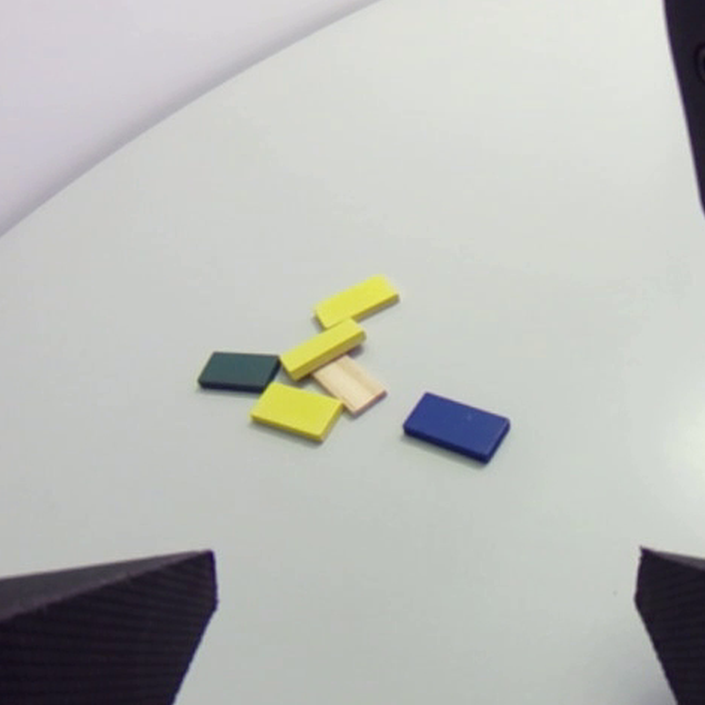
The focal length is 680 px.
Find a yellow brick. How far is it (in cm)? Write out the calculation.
Position in the image: (367, 297)
Endpoints: (317, 321), (391, 286)
Size in the image = √((391 − 317)² + (321 − 286)²) = 82 px
Physical size ≈ 4.3 cm
Depth = focal length × physical size ÷ size in the image = 680 × 4.3 ÷ 82 = 35.7 cm
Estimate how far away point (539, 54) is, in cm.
53.8
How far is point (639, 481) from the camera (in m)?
0.259
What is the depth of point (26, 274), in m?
0.473
